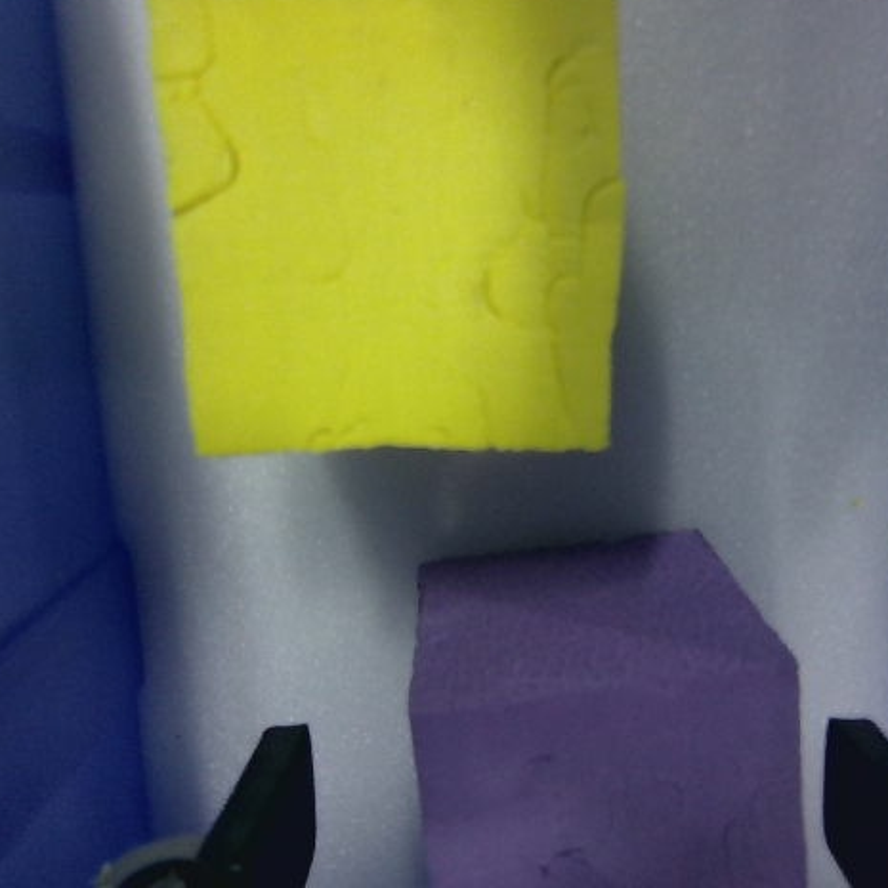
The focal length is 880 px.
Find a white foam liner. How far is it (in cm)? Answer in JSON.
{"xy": [776, 352], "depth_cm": 18.0}
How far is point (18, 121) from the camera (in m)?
0.154
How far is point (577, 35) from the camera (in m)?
0.111
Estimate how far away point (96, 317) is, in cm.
17.6
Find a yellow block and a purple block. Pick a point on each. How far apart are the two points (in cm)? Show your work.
Yellow block: at (384, 211), depth ≈ 11.5 cm
Purple block: at (604, 717), depth ≈ 13.3 cm
Offset across the image ≈ 7.8 cm
Depth offset = 13.3 - 11.5 = 1.8 cm
Distance = √(offset across the image² + depth offset²) = √(7.8² + 1.8²) = 8.0 cm
